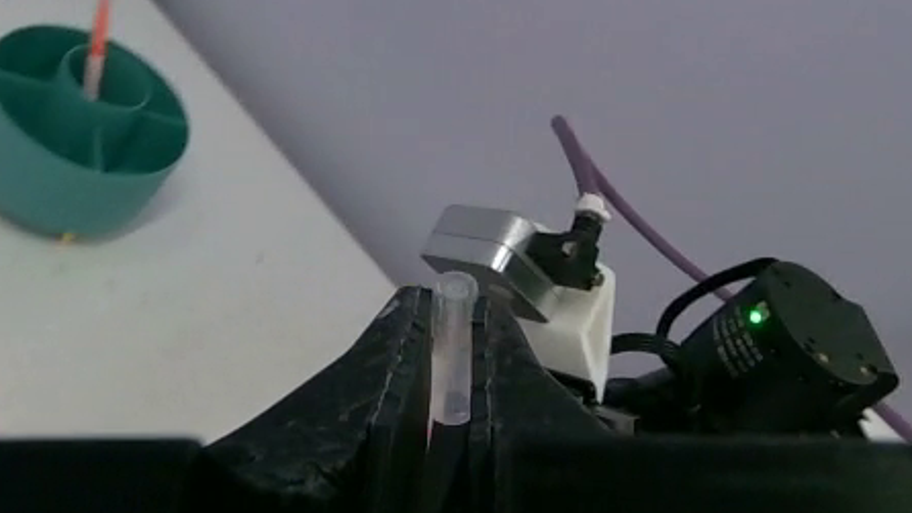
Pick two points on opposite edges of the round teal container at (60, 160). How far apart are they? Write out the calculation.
Physical size ≈ 14.9 cm
Edges: (24, 225), (115, 44)
Apparent size = √((115 - 24)² + (225 - 44)²) = 203 px
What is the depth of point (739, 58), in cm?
68.4
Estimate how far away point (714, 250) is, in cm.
74.6
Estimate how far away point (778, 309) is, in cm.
30.5
